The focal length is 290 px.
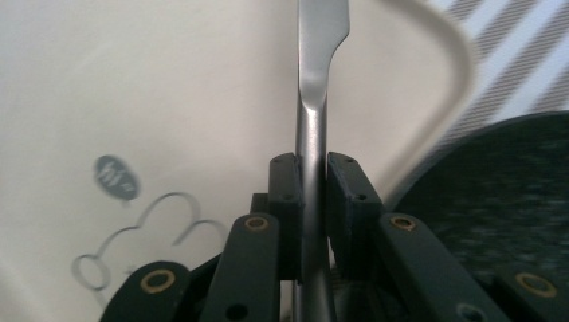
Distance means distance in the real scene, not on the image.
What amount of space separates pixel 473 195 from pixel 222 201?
0.397ft

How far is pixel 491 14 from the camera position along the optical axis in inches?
6.42

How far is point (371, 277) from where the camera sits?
0.075 meters

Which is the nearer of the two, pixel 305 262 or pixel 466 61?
pixel 305 262

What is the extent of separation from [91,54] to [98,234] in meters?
0.108

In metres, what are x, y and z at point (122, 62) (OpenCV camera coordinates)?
(-0.097, -0.059, 0.174)

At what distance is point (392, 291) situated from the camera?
0.206 feet

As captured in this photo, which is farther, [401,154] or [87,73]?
[87,73]

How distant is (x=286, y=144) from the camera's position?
15.9cm

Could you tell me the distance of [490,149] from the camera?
0.427 feet

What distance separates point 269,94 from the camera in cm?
16.4

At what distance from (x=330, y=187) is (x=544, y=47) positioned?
15.8 centimetres

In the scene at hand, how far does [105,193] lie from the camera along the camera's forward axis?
161 millimetres

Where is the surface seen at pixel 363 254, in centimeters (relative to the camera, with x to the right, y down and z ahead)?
(2.1, 2.4, 7.6)

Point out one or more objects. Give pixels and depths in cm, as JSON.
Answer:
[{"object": "steel handle", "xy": [312, 167], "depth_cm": 9.8}]

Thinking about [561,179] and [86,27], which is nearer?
[561,179]

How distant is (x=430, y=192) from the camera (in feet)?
0.424

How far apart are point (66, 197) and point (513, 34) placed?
26.5 cm
